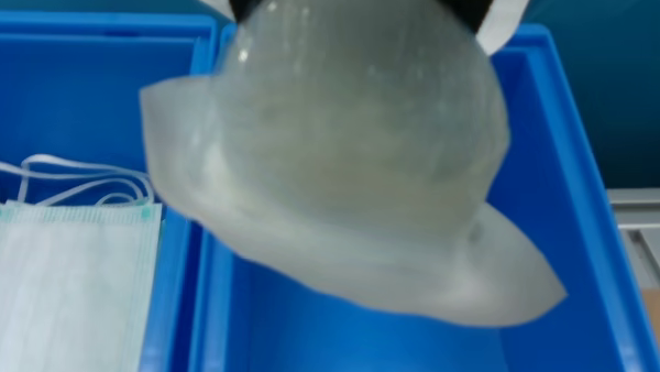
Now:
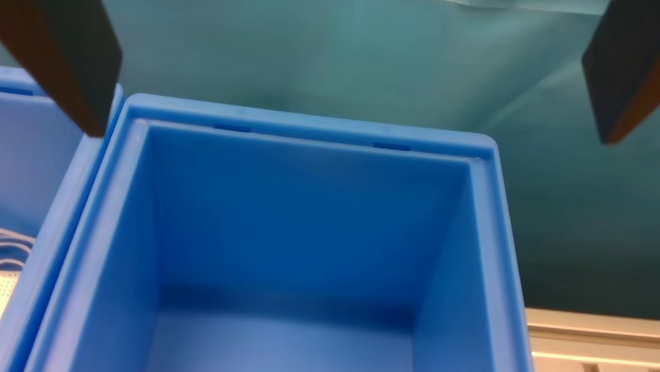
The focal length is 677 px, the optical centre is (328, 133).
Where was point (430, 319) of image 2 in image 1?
[497, 199]
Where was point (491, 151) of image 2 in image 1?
[545, 38]
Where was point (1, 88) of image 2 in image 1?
[111, 33]
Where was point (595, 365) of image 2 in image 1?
[638, 231]
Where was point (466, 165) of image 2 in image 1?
[524, 54]
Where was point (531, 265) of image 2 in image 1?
hidden
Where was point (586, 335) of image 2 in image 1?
[627, 206]
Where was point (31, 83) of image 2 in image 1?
[136, 25]
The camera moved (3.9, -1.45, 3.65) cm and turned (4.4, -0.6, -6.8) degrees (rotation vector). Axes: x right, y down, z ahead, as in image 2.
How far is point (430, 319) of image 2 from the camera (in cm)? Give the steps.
Same point in image 1: (497, 199)
Lens distortion: small
Without the rotation = (497, 199) rotated by (-4.4, 0.6, 6.8) degrees = (494, 272)
Disparity in x = 494 − 430 = 64 px
Pixels from centre = 494 − 328 = 166 px
Depth = (focal length × move right − pixels from centre × move ahead) / disparity = (677 × 3.9 − 166 × 3.65) / 64 = (2640.3 − 605.9) / 64 = 2034.4 / 64 = 31.8 cm
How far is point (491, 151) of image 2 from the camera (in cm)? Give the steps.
Same point in image 1: (545, 38)
Lens distortion: small
Without the rotation = (545, 38) rotated by (-4.4, 0.6, 6.8) degrees = (558, 117)
Disparity in x = 558 − 491 = 67 px
Pixels from centre = 558 − 328 = 230 px
Depth = (focal length × move right − pixels from centre × move ahead) / disparity = (677 × 3.9 − 230 × 3.65) / 67 = (2640.3 − 839.5) / 67 = 1800.8 / 67 = 26.9 cm
